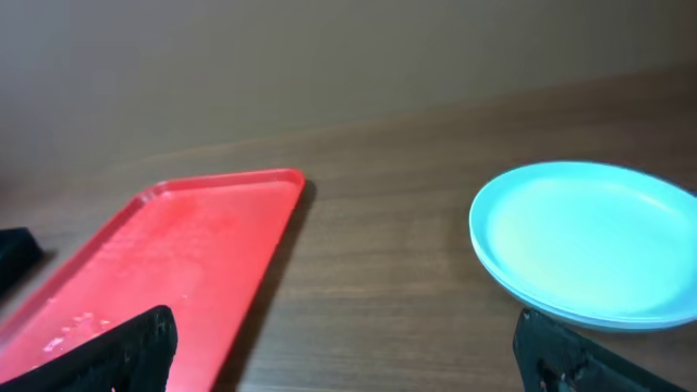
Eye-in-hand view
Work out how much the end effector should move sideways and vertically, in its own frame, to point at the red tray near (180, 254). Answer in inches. Left: 8.0 inches, down: 6.8 inches.
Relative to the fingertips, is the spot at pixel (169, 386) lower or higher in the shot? Lower.
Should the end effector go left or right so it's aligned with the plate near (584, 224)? Right.
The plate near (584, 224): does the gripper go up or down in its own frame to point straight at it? Down.
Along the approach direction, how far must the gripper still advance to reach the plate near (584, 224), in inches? 8.1 inches.
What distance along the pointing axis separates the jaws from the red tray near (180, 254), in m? 0.288 meters.
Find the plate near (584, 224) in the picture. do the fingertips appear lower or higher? Lower.
